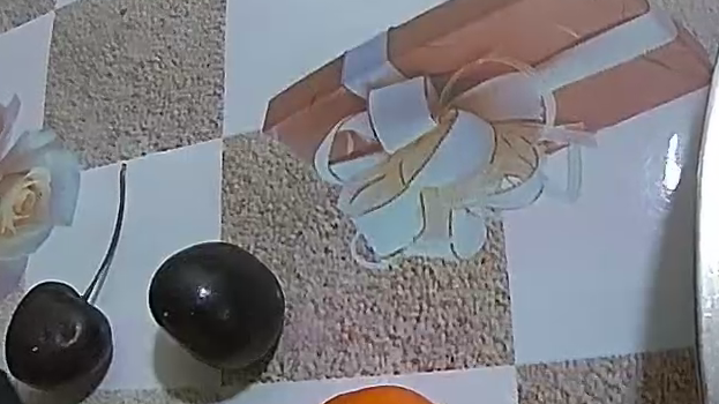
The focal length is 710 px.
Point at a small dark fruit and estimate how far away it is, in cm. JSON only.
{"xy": [218, 303], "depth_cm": 13.8}
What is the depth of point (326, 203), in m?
0.160
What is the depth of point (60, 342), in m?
0.155
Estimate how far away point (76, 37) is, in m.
0.200
